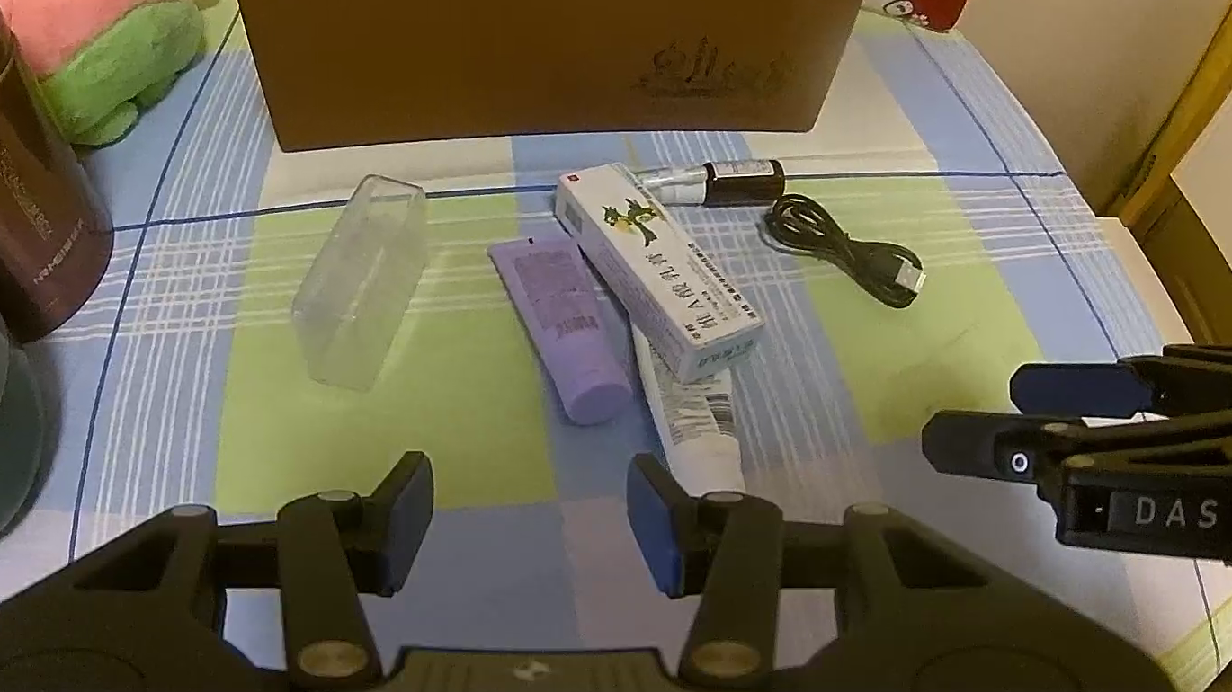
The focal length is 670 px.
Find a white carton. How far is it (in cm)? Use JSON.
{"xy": [675, 295], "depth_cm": 28.4}
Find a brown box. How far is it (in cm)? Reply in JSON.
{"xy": [726, 27], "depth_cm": 33.4}
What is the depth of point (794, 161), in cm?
39.1
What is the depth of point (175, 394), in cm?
28.6
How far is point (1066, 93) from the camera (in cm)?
92.8
